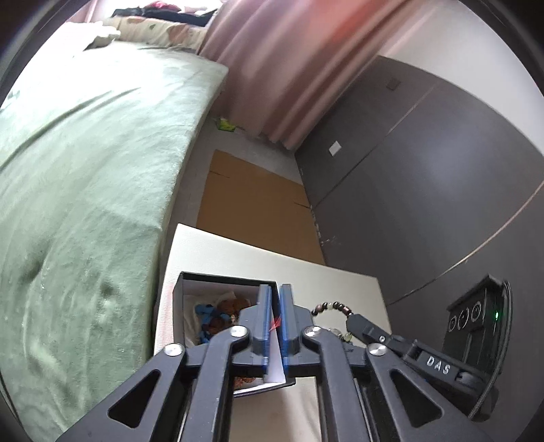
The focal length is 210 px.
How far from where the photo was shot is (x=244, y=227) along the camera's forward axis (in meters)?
0.94

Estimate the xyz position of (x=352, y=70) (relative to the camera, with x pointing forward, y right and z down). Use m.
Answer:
(1.043, 0.546, -1.152)

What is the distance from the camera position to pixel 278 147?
1.65m

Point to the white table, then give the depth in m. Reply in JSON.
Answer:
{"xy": [306, 272], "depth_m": 0.346}

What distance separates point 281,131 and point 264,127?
131 mm

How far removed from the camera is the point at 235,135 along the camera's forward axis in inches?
55.21

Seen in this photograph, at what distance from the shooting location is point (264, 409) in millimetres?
179

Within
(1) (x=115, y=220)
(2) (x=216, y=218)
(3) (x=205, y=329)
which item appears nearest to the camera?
(3) (x=205, y=329)

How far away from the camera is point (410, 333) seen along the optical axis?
0.58m

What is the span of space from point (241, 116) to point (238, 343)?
156.1cm

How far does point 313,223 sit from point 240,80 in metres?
1.08

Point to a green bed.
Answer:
[85,170]

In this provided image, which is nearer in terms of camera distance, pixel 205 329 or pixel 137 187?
pixel 205 329

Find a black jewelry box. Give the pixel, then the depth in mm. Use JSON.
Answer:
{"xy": [218, 283], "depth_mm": 199}

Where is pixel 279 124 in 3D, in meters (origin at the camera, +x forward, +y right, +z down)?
(1.403, 0.047, -0.828)

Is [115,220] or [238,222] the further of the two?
[238,222]

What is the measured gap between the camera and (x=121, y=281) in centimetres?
18.0

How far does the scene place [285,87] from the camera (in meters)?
1.13

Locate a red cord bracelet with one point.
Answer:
(274, 323)

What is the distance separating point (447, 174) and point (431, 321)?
55.5 cm

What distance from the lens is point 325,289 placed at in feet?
1.14
